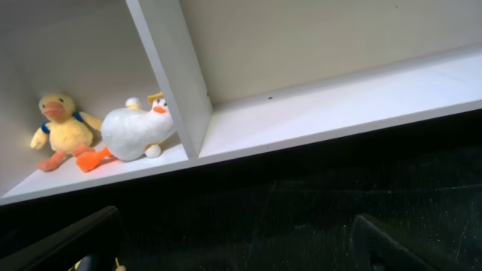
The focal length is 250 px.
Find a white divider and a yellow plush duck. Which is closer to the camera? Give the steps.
White divider: pixel (158, 16), depth ≈ 29.3 cm
Yellow plush duck: pixel (71, 136), depth ≈ 41.5 cm
Depths: 29.3 < 41.5
Closer: white divider
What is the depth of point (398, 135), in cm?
39.4
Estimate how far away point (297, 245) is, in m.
0.279
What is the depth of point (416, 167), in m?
0.329
